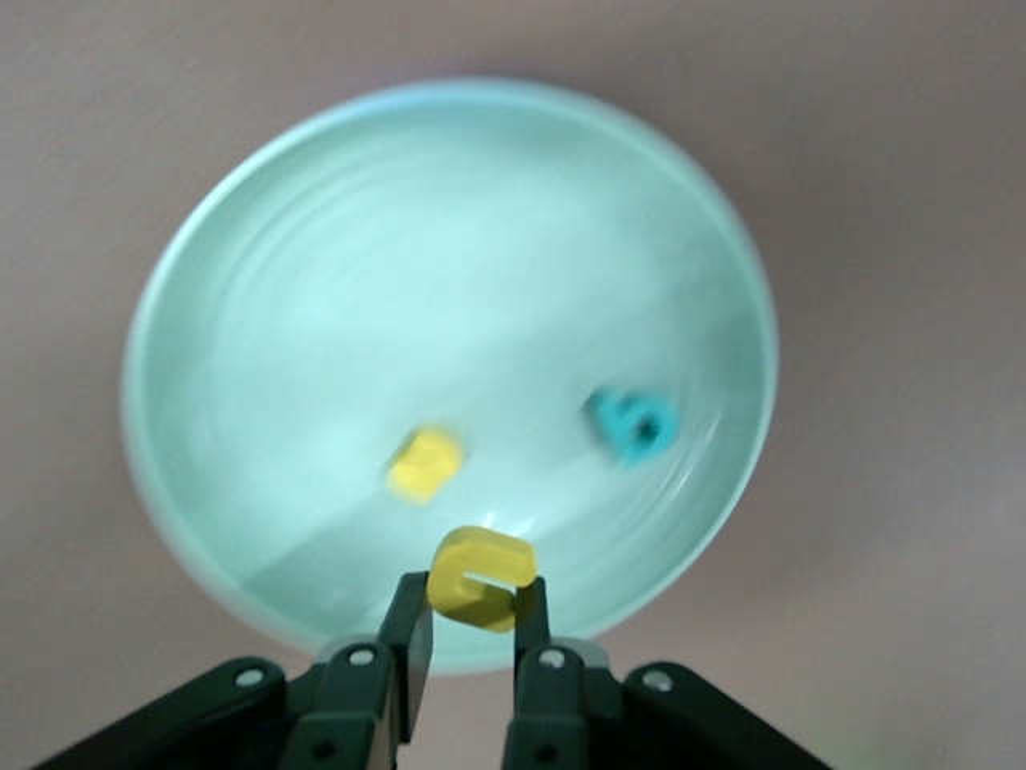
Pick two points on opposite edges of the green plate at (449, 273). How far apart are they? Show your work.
Physical span ≈ 19.4 cm
Edge pixels: (123, 376), (776, 349)
Apparent span = sqrt((776 - 123)^2 + (376 - 349)^2) = 654 px
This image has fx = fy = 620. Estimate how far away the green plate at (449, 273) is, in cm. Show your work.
Depth = focal length * physical span / apparent span = 620 * 19.4 / 654 = 18.4 cm
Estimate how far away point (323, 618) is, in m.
0.224
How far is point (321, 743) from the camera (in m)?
0.089
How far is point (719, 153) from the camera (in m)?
0.196
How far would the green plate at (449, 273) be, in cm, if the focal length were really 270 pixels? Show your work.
Depth = focal length * physical span / apparent span = 270 * 19.4 / 654 = 8.0 cm
